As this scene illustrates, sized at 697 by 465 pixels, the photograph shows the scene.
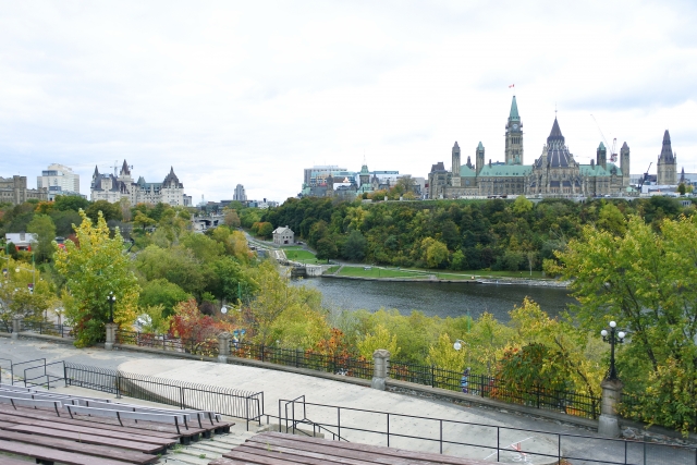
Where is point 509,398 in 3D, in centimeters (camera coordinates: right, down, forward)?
(448, 461, 1565)

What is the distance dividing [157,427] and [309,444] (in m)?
3.19

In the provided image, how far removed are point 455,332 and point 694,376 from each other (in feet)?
75.5

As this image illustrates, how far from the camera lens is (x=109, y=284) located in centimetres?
2361

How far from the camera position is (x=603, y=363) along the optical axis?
1562 centimetres

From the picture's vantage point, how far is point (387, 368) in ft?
58.7

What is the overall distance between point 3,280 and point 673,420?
34.4 m

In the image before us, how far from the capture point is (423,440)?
43.2 ft

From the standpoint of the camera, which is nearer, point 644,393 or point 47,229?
point 644,393

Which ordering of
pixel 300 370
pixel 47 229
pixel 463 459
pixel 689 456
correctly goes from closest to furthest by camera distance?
pixel 463 459, pixel 689 456, pixel 300 370, pixel 47 229

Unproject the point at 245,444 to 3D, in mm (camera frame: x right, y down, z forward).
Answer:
(-2018, 4165, 11008)

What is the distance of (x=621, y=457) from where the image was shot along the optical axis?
12.2 metres

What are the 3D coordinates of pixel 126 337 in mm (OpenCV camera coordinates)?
(-9377, 4423, 23750)

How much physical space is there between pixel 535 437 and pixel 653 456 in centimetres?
250

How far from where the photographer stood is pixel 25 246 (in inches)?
3007

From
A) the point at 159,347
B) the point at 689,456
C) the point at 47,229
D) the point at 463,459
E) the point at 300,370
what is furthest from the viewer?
the point at 47,229

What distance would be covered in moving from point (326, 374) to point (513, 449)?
754 centimetres

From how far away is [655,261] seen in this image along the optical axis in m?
15.3

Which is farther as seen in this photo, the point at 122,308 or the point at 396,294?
the point at 396,294

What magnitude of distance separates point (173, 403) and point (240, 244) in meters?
61.3

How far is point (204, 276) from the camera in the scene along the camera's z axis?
54.2m

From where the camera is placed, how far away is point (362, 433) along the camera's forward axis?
13.6m

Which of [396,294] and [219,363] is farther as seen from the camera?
[396,294]
